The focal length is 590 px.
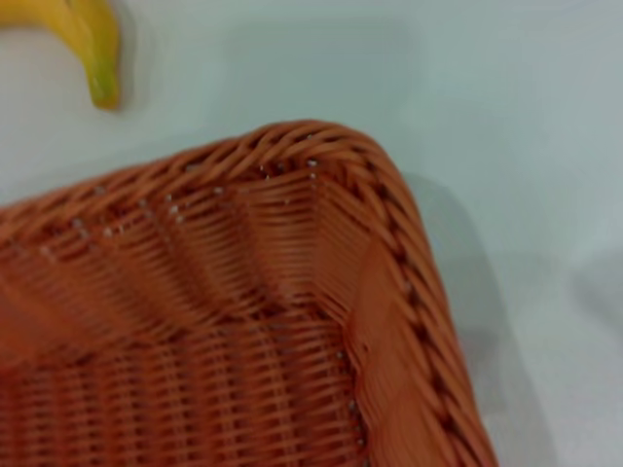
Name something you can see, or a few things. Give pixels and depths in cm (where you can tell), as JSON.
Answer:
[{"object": "banana", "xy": [95, 58], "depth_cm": 29.6}, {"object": "basket", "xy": [293, 293]}]

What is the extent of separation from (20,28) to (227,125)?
0.139 m

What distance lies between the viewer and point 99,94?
0.296 meters

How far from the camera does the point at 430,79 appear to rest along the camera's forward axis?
0.293 meters

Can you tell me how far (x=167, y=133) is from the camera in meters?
0.300

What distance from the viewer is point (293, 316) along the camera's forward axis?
25.2cm

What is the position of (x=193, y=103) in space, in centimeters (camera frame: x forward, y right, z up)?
(30.3, -6.4, 6.7)

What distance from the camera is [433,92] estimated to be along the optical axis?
0.955 ft

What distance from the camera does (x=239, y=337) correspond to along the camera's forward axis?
0.827ft

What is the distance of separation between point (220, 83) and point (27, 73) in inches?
4.30

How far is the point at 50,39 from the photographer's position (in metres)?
0.328

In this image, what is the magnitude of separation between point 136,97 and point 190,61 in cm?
3.4

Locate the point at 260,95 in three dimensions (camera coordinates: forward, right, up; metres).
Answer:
(0.300, -0.029, 0.071)

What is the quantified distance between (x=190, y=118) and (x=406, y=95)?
0.109 metres

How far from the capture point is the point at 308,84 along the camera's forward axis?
11.76 inches
